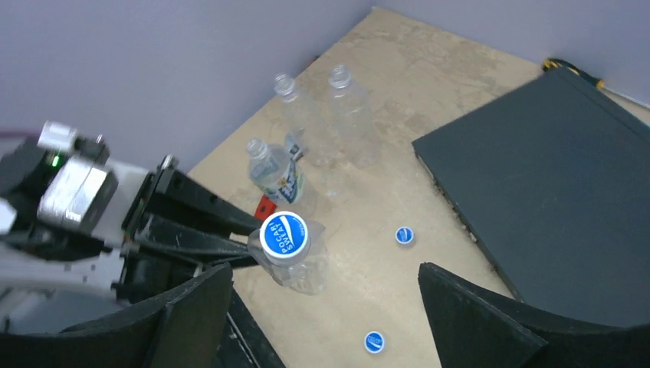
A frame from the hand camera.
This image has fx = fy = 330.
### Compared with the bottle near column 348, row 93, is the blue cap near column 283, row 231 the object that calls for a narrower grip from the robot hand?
yes

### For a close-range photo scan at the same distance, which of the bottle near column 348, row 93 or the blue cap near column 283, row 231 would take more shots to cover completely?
the bottle

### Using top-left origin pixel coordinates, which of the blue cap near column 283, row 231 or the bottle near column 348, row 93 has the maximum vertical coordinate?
the blue cap

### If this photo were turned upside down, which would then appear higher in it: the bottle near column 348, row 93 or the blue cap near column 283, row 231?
the blue cap

